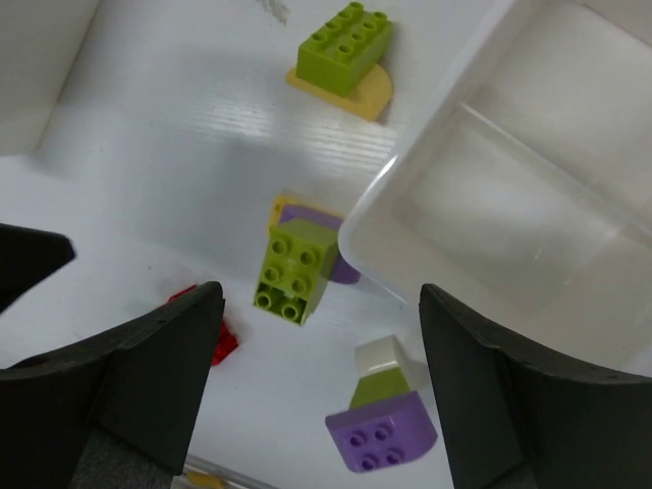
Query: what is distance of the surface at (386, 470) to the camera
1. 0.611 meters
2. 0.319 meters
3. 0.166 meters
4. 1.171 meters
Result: 2
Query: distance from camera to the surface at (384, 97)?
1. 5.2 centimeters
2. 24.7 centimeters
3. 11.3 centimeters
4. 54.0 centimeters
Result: 2
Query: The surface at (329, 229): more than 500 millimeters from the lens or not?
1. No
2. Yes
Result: 1
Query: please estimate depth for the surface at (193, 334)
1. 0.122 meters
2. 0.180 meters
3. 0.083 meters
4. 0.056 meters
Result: 1
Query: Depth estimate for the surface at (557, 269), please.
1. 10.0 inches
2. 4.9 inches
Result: 1
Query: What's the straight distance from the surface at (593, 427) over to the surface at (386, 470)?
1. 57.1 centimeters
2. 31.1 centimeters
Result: 2
